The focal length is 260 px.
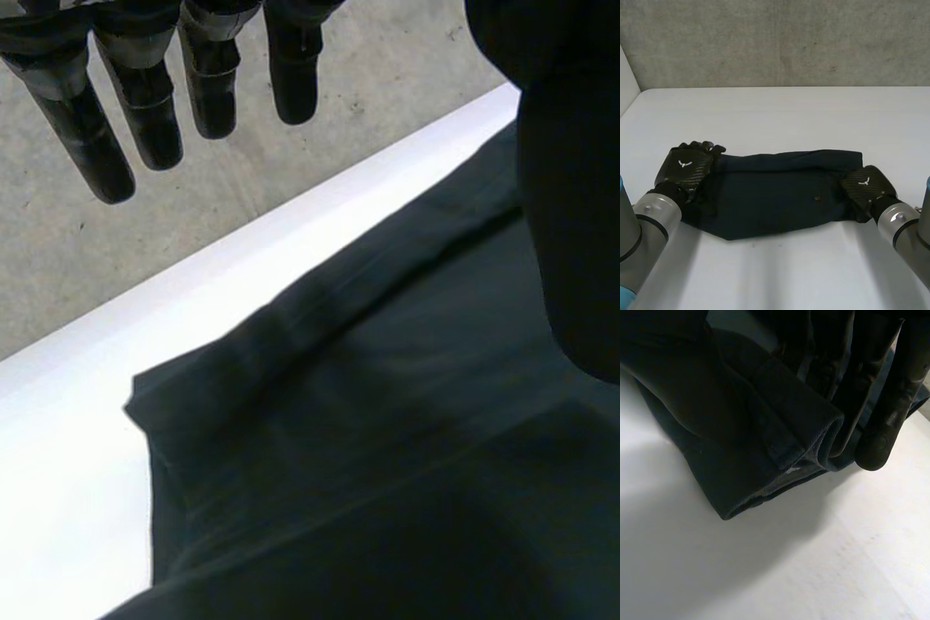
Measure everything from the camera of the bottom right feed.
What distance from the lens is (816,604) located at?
0.389 feet

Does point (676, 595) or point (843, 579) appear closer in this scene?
point (676, 595)

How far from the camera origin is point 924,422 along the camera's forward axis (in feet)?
1.80

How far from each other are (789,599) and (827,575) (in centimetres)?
2.7

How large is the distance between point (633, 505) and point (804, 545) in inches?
3.30

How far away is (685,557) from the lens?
10.7 cm

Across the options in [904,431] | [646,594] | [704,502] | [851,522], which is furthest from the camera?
[904,431]

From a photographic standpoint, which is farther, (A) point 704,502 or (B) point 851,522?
(B) point 851,522

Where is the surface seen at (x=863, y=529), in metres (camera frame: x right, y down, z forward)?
(0.060, 0.044, 0.169)

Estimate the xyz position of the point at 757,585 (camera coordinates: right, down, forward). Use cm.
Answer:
(-0.7, 5.3, 11.2)

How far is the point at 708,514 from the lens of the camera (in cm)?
12.3

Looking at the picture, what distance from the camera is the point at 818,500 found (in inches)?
6.58

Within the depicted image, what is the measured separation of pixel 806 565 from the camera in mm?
130

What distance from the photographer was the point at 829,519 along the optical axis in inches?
6.26

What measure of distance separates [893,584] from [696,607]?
11.7 centimetres

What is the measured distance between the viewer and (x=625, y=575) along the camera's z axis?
9.5 cm

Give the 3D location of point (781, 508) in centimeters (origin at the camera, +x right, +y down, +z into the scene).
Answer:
(0.4, 2.5, 14.7)

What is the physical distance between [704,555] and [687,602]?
1.9 cm

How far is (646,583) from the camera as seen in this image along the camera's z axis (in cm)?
9.6

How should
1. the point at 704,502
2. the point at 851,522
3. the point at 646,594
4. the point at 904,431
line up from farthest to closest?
the point at 904,431 > the point at 851,522 > the point at 704,502 > the point at 646,594

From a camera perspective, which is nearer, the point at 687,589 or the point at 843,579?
the point at 687,589

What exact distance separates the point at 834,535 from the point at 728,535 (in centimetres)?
6.6
